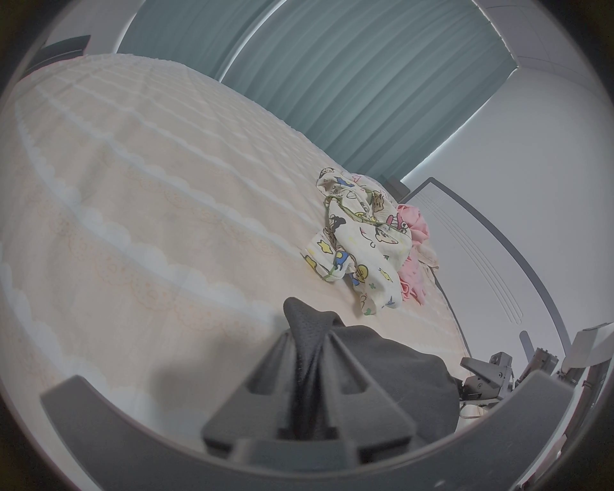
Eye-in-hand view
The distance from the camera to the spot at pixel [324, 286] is 6.8 inches.
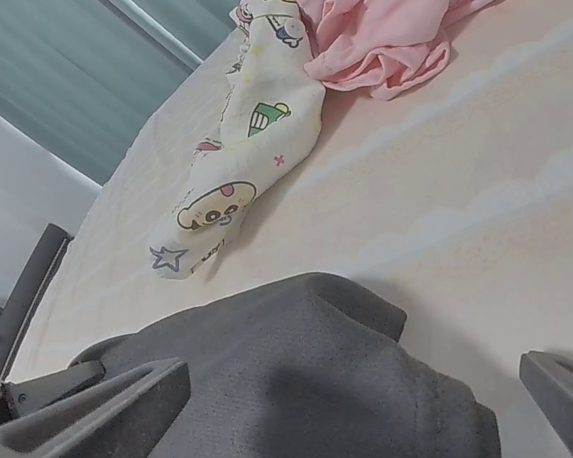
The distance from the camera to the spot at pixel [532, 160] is 4.6 inches.
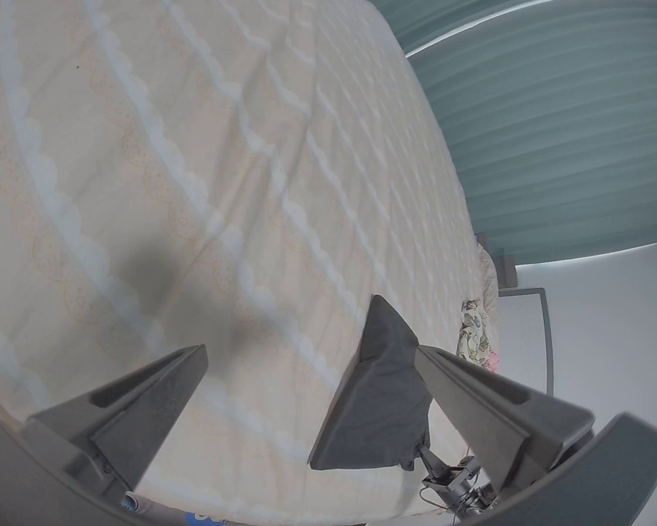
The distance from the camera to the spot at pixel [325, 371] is 8.4 inches.
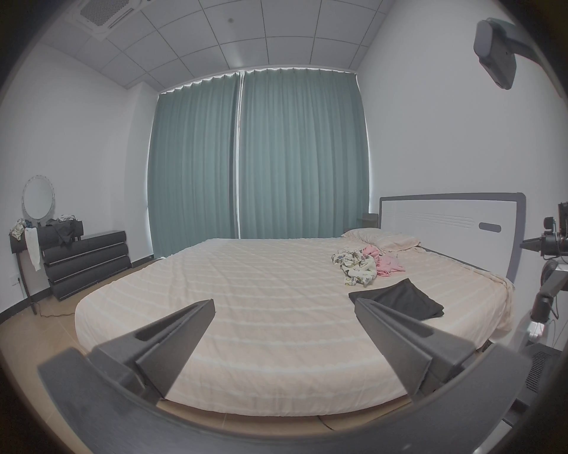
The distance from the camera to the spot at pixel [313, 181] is 75.1 inches.
